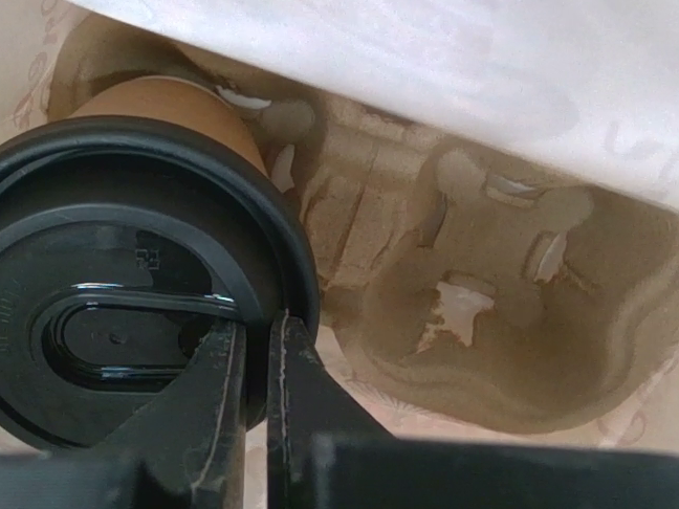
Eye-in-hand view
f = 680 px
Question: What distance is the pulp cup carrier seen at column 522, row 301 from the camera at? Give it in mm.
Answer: 276 millimeters

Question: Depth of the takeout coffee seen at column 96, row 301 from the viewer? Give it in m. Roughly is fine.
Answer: 0.14 meters

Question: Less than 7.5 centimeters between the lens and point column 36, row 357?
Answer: No

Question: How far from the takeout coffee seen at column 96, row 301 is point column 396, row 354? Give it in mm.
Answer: 156 millimeters

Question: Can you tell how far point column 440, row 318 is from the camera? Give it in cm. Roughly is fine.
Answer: 27 centimeters

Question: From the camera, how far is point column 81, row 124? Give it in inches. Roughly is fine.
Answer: 5 inches

